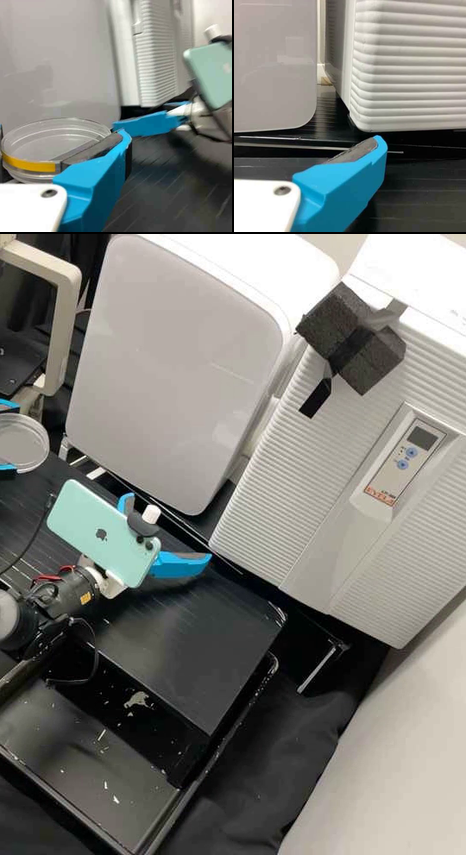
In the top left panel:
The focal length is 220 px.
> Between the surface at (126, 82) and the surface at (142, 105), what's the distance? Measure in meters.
approx. 0.063 meters
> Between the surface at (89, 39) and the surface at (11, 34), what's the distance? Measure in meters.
approx. 0.137 meters
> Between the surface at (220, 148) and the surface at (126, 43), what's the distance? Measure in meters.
approx. 0.278 meters
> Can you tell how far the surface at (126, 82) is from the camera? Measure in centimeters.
approx. 49.5 centimeters
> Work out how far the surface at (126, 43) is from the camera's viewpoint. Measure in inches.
approx. 18.3 inches
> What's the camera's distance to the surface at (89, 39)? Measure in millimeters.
approx. 393 millimeters
